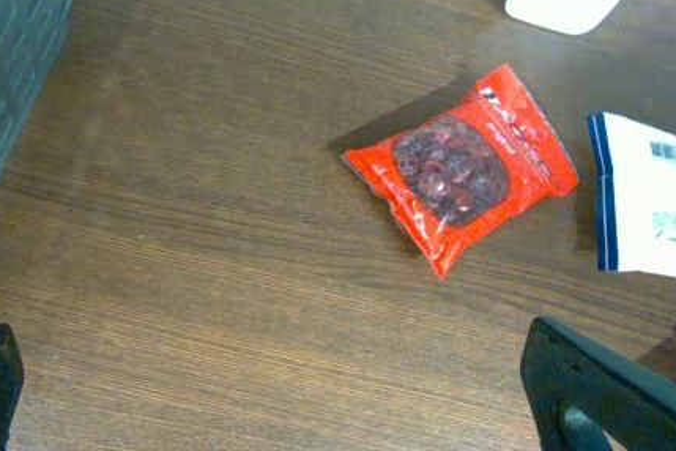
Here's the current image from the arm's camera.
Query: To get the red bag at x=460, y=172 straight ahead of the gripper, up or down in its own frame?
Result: Down
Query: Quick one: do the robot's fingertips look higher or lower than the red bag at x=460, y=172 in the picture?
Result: Lower
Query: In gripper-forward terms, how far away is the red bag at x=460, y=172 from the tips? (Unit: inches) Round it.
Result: 11in
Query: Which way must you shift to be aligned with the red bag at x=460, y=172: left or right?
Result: Right
